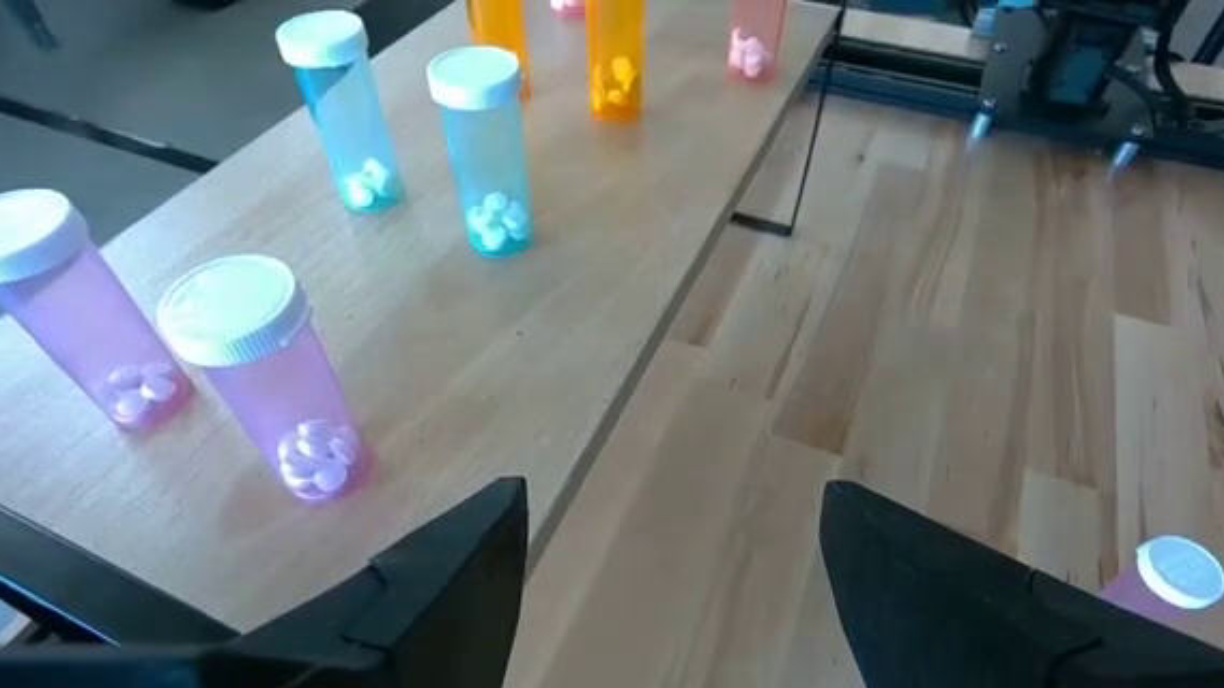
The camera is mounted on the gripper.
Q1. If this image were shown on a transparent display and viewed from its back, is the white cap located at (235,308) to the right or left of the pink bottle located at (13,246)?
A1. left

Q2. When the white cap located at (235,308) and the orange bottle located at (616,82) are slid together sideways, which edge of the white cap located at (235,308) makes contact, right or left?
A2. right

Q3. One person says the pink bottle located at (13,246) is left of the orange bottle located at (616,82) in the camera view; another says right. Which word did the correct person use: left or right?
A3. left

Q4. Using a camera frame where z increases straight out from the lens, is the z value of the orange bottle located at (616,82) smaller than that of the pink bottle located at (13,246)?
A4. no

